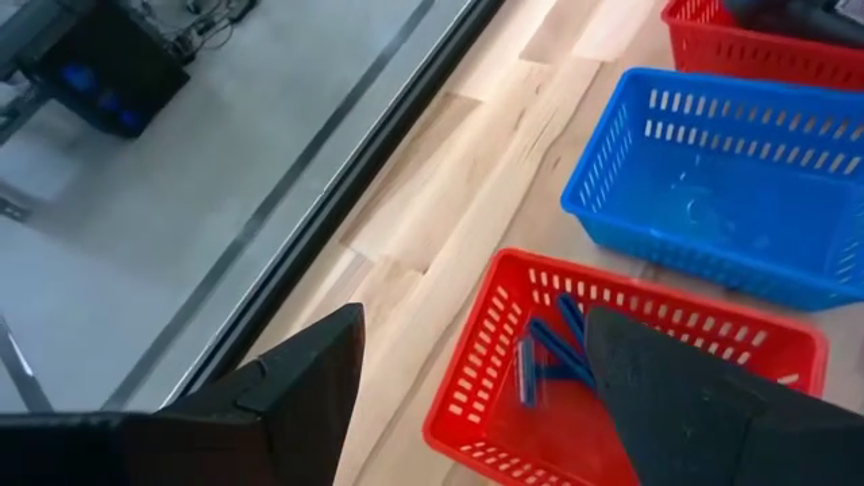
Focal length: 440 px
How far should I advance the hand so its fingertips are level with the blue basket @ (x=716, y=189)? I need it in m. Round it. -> About 0.18 m
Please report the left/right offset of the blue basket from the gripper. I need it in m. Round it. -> Right: 0.17 m
